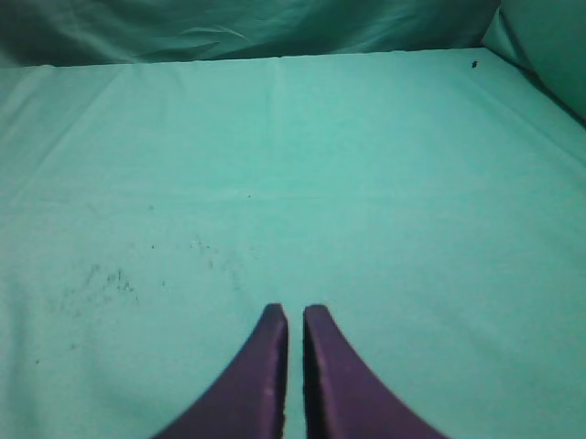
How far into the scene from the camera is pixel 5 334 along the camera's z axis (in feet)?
0.945

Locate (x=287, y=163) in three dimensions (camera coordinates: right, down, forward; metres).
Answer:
(-0.007, -0.039, 0.431)

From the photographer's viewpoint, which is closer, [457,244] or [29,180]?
[457,244]

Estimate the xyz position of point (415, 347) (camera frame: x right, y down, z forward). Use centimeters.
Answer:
(7.1, 8.5, 26.5)

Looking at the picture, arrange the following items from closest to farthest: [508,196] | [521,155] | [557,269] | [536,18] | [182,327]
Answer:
[182,327] → [557,269] → [508,196] → [521,155] → [536,18]

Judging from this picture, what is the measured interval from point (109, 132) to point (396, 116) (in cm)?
31.8

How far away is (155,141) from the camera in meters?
0.481

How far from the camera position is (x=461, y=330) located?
27.3cm

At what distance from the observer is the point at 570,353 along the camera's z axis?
0.257m

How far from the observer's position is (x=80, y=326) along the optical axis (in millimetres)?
290

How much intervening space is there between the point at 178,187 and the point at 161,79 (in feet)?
0.897

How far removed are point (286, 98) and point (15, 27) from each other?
45.9 centimetres

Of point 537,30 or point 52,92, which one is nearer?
point 537,30

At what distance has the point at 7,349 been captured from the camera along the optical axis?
278 mm

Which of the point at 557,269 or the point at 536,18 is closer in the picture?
the point at 557,269

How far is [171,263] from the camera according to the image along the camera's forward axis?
331 mm

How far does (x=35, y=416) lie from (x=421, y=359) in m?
0.214

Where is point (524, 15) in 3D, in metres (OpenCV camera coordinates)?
(0.288, -0.237, 0.570)

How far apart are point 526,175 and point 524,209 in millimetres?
52

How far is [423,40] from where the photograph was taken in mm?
676

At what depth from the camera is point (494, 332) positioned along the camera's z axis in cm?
27.1

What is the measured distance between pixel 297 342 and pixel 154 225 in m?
0.165

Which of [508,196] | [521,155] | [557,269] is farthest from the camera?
[521,155]
